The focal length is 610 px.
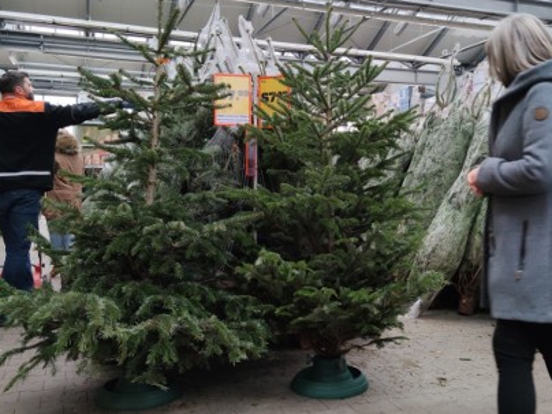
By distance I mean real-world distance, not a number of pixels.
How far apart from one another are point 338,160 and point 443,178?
2.46 metres

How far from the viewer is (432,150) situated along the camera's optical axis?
5.35 m

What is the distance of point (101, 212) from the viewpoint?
285cm

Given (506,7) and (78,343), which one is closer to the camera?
(78,343)

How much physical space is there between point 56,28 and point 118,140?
9.47 m

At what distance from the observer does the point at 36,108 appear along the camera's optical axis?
435 centimetres

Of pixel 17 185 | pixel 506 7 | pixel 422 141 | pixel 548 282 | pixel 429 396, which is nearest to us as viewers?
pixel 548 282

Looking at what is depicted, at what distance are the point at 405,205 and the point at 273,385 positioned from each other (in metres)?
1.20

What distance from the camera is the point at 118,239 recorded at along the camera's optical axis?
2.80 meters

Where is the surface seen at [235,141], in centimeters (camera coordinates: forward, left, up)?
(350, 23, 38)

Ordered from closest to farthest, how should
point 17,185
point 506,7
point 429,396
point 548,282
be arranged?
point 548,282 → point 429,396 → point 17,185 → point 506,7

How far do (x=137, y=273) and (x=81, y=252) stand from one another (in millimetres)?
275

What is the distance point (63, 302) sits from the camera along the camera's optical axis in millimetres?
2591

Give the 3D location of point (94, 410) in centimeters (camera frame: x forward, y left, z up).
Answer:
(300, 85, -96)

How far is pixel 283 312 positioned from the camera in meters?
2.86

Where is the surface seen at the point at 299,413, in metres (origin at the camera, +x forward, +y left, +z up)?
(2.87, -0.12, -0.97)

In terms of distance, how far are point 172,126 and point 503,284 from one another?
187 cm

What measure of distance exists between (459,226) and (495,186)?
9.35 feet

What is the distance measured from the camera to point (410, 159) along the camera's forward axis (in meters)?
6.08

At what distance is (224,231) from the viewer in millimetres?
2860

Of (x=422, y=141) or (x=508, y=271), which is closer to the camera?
(x=508, y=271)

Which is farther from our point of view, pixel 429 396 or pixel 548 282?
pixel 429 396

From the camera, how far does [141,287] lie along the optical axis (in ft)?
9.39
